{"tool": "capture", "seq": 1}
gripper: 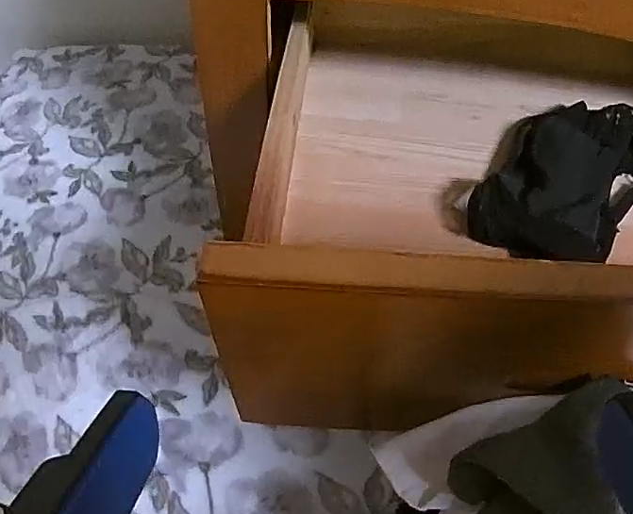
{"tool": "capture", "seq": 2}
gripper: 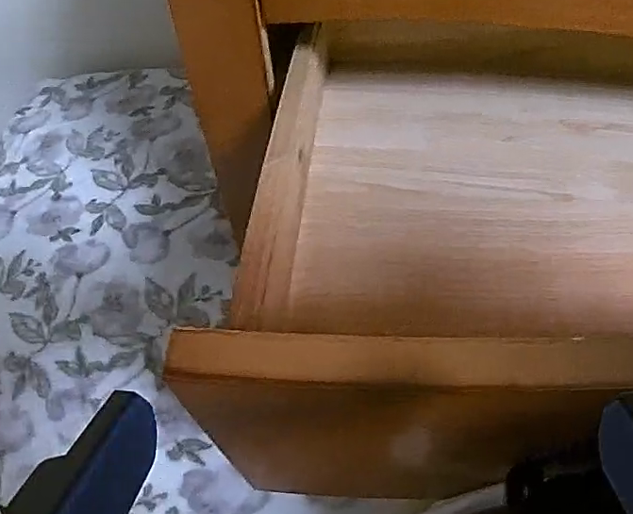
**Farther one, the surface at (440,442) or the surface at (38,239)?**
surface at (38,239)

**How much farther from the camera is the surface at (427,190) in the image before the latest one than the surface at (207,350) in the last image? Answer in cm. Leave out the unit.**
18.3

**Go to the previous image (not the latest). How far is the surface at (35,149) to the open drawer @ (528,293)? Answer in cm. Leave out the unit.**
61.4

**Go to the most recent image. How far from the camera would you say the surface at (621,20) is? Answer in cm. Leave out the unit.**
25.6

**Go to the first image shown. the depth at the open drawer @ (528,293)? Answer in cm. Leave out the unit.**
20.5

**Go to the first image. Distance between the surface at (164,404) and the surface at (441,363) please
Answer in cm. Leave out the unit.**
28.2

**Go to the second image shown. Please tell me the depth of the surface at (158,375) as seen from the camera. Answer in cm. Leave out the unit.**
47.4

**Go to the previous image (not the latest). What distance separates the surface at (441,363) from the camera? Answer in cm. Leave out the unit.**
25.0

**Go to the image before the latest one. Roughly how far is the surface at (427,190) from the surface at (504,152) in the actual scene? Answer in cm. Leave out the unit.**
7.3

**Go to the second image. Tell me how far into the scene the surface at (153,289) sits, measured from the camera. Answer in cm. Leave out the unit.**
52.9

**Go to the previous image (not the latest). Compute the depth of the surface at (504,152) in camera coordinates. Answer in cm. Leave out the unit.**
39.0

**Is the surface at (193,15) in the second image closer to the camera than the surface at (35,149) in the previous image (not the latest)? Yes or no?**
yes

